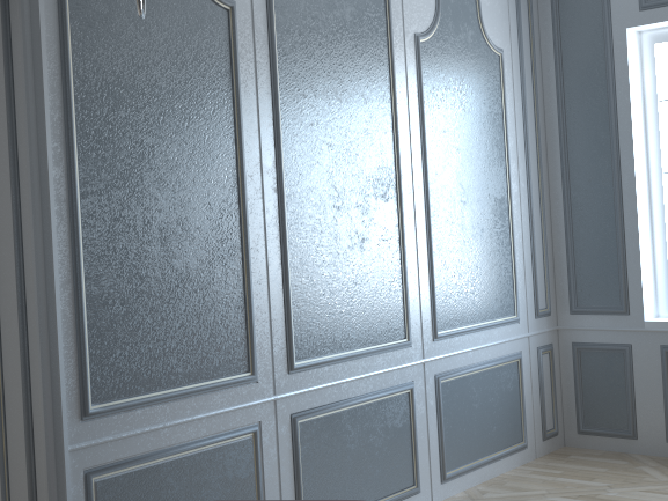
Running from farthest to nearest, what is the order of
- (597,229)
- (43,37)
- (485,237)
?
(597,229)
(485,237)
(43,37)

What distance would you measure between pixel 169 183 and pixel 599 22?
298 centimetres

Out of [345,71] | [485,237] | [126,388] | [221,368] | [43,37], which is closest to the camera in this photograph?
[43,37]

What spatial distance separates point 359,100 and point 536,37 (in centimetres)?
173

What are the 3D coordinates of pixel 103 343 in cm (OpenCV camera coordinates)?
(-75, 30, 332)

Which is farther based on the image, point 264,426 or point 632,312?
point 632,312

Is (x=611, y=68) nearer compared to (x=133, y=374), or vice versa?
(x=133, y=374)

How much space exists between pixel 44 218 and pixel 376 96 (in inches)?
72.9

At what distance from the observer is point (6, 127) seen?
320cm

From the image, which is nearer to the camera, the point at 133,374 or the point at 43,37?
the point at 43,37

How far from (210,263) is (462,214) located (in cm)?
175

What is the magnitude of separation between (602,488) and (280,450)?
5.82ft

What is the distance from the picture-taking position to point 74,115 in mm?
3246

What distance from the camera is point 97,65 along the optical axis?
3.33 metres

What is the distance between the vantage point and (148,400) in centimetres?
345

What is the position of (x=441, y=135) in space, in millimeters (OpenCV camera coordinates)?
(516, -552, 4947)

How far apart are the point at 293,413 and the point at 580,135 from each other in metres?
2.53

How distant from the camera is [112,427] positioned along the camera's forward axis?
11.0 feet

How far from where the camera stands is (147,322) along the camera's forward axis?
3.47 m

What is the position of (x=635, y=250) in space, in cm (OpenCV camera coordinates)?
(158, 0, 551)

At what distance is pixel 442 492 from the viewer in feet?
15.9

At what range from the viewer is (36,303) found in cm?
315

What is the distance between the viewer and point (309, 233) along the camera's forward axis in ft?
13.6
